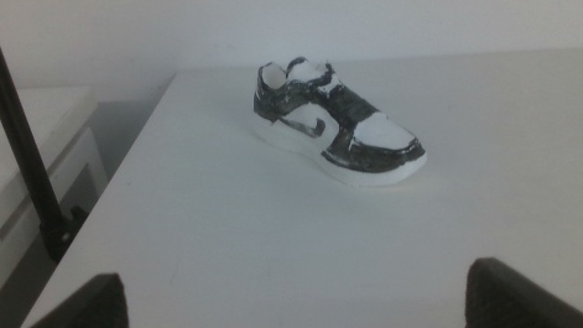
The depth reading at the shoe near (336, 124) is 0.424 m.
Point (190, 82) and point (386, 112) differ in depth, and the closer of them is point (386, 112).
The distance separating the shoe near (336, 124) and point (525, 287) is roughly 0.326 m.
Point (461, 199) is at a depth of 0.401 m.
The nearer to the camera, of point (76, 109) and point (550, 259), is point (550, 259).
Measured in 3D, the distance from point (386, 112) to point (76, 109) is 0.333 m.
